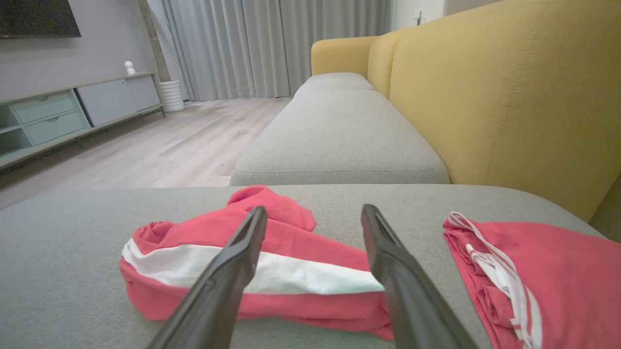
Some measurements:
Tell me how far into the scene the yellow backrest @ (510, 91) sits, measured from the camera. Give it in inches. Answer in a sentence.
In camera coordinates, the yellow backrest @ (510, 91) has a depth of 16.9 in.
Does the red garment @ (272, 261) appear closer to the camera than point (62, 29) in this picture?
yep
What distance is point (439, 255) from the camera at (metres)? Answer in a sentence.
From the lens, point (439, 255) is about 0.265 m away.
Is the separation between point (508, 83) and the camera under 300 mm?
nope
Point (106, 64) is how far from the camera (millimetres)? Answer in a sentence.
From the viewpoint of this photo, point (106, 64) is 2333 mm away.
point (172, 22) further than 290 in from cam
nope
